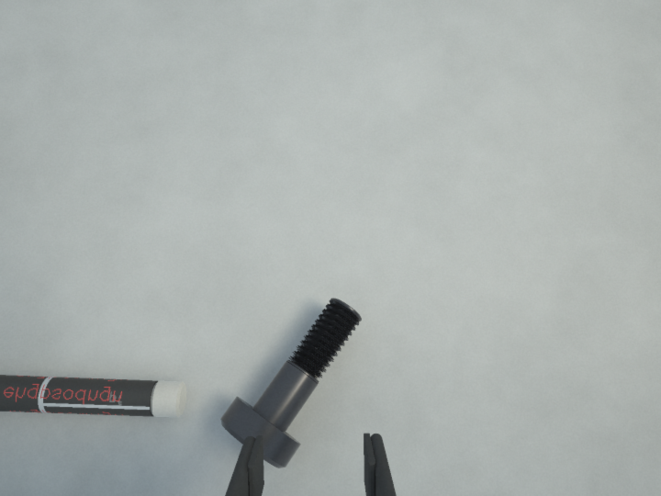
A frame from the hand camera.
the bolt distance along gripper axis	4.9 centimetres
lateral correction for the marker	left
gripper-frame offset to the point at (x=266, y=22)	2.8 centimetres left, then 16.8 centimetres up, then 14.2 centimetres forward
Cam view up-or-down from the gripper axis for the point at (x=251, y=160)	up
the point at (x=614, y=384) distance from fingertips	14.9 centimetres
the marker forward distance from tips along the gripper's axis	5.3 centimetres
the bolt lateral displacement from the jaws	0.9 centimetres left
